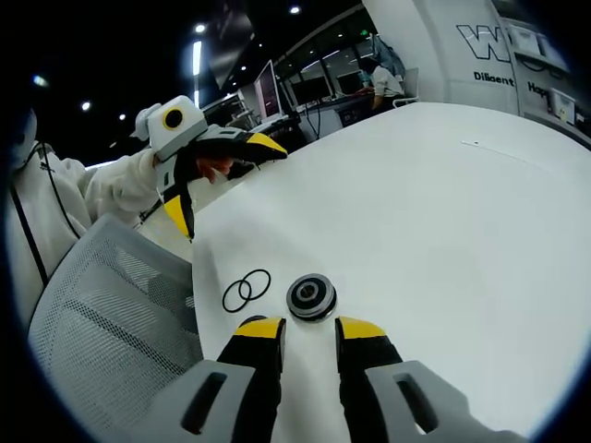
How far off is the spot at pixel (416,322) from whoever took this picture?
Its depth is about 11.7 cm.
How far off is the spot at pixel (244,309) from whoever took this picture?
Its depth is about 19.1 cm.
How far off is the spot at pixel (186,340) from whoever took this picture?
Its depth is about 19.8 cm.
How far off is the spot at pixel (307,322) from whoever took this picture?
Its depth is about 15.5 cm.
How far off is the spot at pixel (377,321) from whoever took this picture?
Its depth is about 13.3 cm.
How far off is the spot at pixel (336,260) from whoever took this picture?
Its depth is about 19.9 cm.
